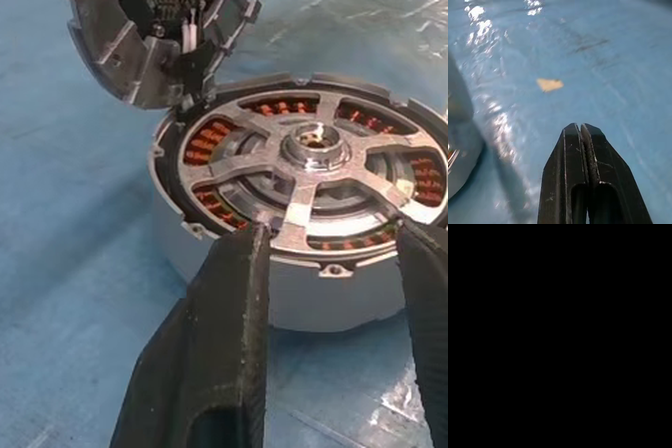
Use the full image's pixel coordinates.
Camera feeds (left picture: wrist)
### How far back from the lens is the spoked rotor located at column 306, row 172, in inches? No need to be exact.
About 6 inches.

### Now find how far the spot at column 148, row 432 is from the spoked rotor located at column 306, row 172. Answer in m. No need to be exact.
About 0.10 meters.

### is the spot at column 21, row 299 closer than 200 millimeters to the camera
Yep.

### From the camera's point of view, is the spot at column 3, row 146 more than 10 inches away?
Nope.

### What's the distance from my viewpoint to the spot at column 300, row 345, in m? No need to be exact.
About 0.15 meters.

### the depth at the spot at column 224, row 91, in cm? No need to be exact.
About 18 centimeters.

